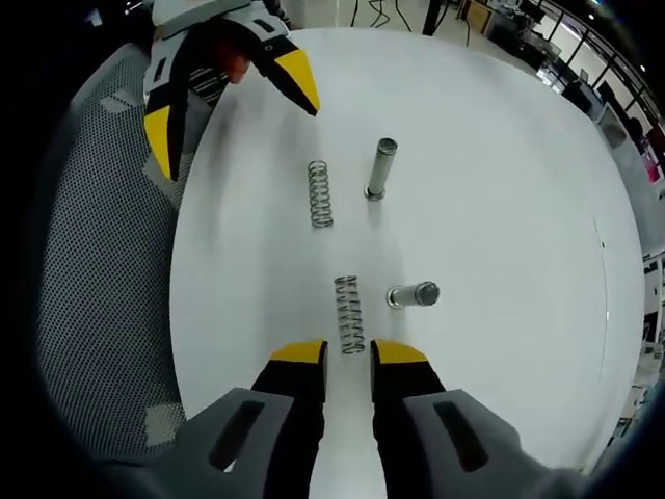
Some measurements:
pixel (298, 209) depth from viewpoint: 166 mm
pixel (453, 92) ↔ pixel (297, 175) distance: 248 mm
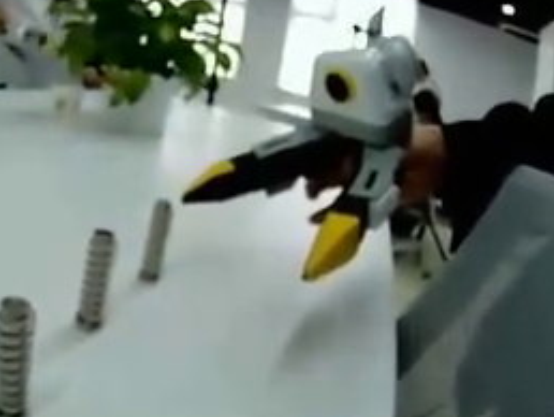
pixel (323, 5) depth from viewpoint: 4620 mm
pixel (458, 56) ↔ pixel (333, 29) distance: 1381 mm
